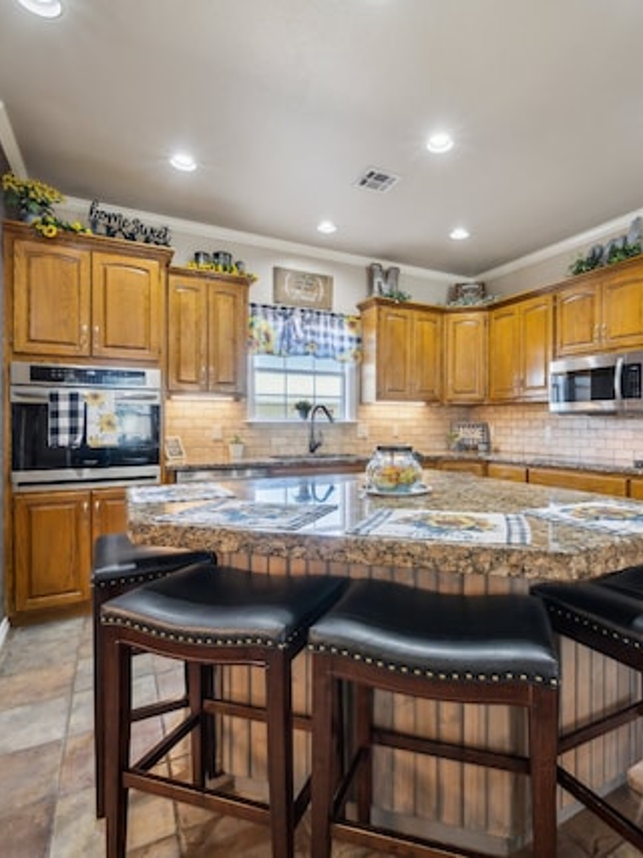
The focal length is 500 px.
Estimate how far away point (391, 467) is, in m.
1.772
